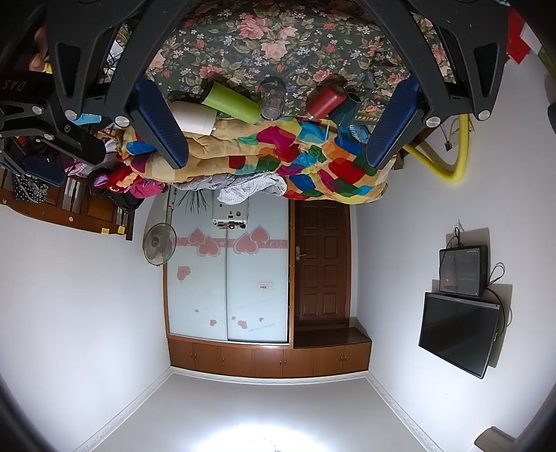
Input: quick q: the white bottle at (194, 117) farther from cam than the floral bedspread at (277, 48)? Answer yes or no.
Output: yes
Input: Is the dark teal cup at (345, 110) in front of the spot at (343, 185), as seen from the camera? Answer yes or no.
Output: yes
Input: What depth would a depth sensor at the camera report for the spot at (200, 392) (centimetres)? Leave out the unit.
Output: 177
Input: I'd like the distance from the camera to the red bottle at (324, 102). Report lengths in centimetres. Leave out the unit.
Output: 46
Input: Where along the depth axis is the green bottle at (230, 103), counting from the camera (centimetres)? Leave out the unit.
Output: 46
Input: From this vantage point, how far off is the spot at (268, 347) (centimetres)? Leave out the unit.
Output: 225
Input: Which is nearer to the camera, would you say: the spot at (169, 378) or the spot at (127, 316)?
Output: spot at (127, 316)
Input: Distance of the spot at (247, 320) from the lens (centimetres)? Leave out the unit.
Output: 233
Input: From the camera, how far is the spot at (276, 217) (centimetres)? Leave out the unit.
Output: 249
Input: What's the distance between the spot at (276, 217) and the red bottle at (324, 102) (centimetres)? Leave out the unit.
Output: 205
